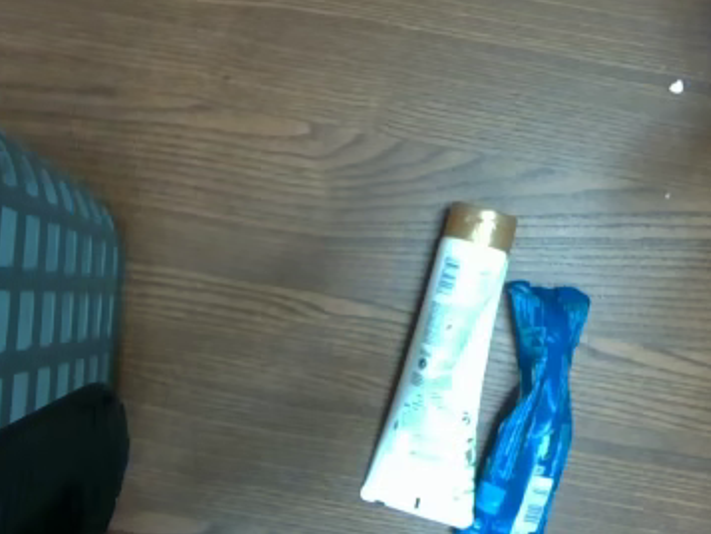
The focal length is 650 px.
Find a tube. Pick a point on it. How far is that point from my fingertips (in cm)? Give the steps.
Where the fingertips would meet: pixel (448, 423), depth ≈ 9.5 cm
Tube: pixel (419, 481), depth ≈ 43.3 cm
Forward = object depth − fingertip depth = 43.3 − 9.5 = 33.8 cm
Right of the fingertips ≈ -2.3 cm
Down from the fingertips ≈ 15.9 cm
Total distance = √(forward² + right² + down²) = √(33.8² + (-2.3)² + 15.9²) = 37.4 cm
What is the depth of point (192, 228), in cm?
46.8
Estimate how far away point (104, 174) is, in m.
0.470
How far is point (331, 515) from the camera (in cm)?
44.4
